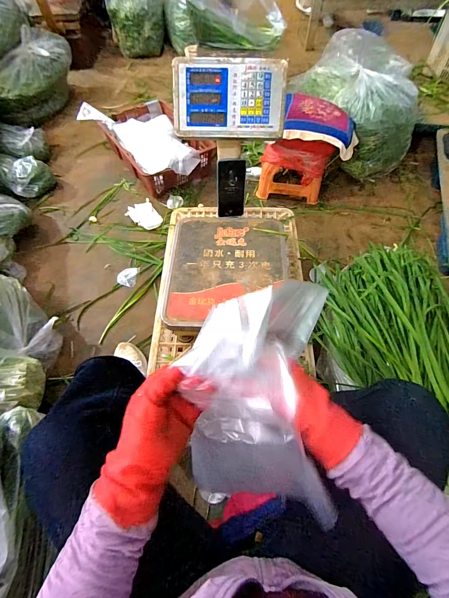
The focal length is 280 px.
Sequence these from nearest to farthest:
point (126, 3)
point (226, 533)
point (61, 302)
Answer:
point (226, 533) → point (61, 302) → point (126, 3)

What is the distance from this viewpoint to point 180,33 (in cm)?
164.0

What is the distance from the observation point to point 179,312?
642mm

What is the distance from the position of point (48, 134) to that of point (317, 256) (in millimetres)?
1404

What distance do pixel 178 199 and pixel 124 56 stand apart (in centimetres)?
128.5

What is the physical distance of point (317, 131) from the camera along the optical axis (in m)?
0.943

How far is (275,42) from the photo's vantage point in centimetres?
120.3

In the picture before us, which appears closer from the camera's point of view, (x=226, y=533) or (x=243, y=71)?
(x=226, y=533)

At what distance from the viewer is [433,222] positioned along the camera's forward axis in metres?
1.044

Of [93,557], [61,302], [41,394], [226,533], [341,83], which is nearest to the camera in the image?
[93,557]

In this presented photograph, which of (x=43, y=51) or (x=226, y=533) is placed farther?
(x=43, y=51)

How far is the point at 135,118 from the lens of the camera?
125.3cm

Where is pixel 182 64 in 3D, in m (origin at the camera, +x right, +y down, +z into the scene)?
(-0.086, -0.482, 0.583)

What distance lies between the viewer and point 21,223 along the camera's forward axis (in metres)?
1.020

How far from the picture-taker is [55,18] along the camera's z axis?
1.577 metres

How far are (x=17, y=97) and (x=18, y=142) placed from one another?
0.260m

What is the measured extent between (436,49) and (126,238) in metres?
1.529

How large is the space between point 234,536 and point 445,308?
620 mm

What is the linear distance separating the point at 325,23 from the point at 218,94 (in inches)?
80.15

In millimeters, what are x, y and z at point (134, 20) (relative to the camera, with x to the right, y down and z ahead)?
(-503, -1551, 1587)

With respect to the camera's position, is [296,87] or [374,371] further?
[296,87]

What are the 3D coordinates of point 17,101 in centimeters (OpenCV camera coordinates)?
(-94.4, -90.1, 129.8)

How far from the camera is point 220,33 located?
3.820 feet
